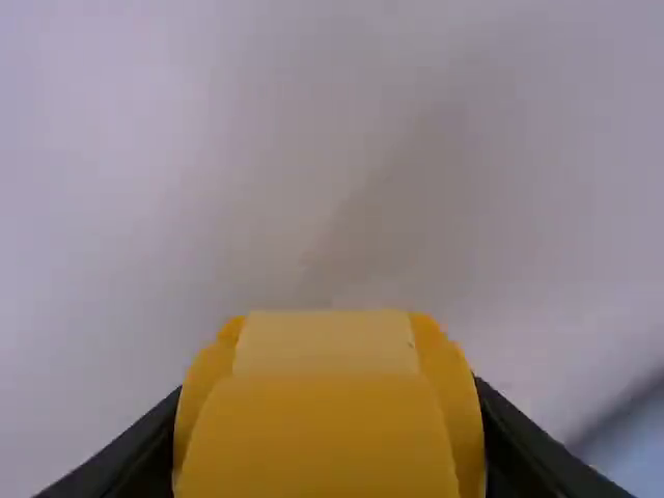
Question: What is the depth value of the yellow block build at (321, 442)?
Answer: 2.2 inches.

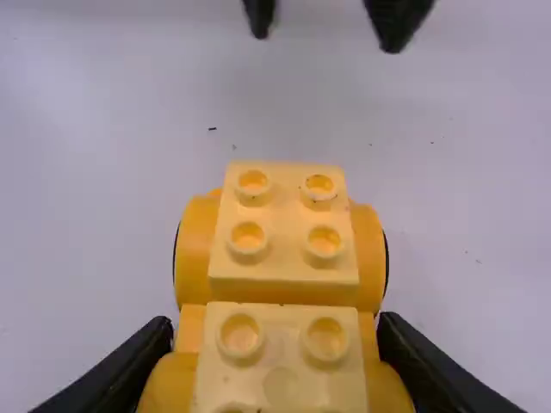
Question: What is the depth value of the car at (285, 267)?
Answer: 2.8 inches.

